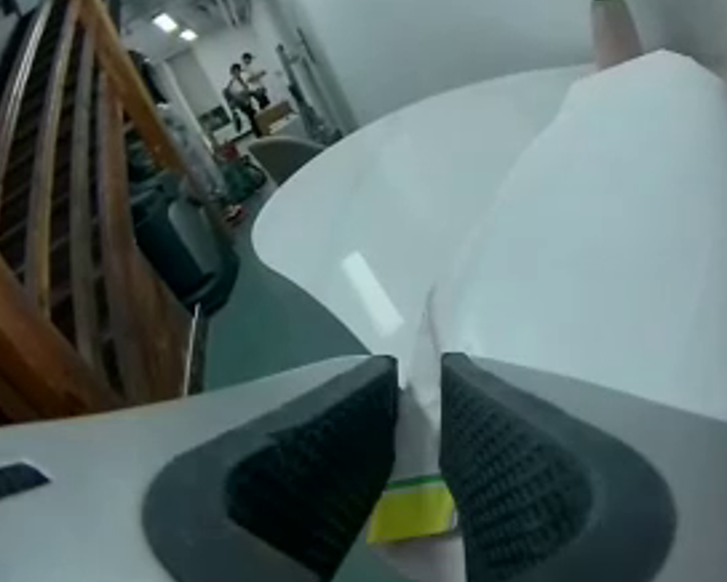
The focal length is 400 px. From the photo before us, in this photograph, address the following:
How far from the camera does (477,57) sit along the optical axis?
2.742 ft

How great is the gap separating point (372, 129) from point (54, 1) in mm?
2166

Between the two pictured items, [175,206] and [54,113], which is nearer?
[54,113]

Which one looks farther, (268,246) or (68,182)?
(68,182)

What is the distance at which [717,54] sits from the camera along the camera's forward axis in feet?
1.061

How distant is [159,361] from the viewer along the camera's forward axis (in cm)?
157.6

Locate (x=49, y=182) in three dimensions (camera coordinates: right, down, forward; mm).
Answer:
(-1003, -272, 1118)

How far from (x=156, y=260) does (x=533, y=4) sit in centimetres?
205.6

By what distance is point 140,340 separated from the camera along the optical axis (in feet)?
4.948

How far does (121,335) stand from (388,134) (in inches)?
47.88

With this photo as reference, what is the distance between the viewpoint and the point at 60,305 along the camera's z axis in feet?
3.746

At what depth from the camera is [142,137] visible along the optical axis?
7.919 ft

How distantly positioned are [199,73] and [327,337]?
10.855ft

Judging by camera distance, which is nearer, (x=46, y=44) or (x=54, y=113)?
(x=54, y=113)

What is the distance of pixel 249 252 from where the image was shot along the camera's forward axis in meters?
2.749

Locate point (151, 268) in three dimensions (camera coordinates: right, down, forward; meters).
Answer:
(-1.008, -0.067, 1.887)

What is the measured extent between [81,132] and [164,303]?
84.6 centimetres

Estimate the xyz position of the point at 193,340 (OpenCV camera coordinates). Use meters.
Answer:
(-0.808, 0.259, 1.976)

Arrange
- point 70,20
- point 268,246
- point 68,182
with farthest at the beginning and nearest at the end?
point 70,20, point 68,182, point 268,246

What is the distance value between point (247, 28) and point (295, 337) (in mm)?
3314

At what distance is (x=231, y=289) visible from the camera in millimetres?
2423

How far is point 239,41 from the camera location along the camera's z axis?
347.6cm

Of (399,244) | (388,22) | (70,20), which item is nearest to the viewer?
(399,244)
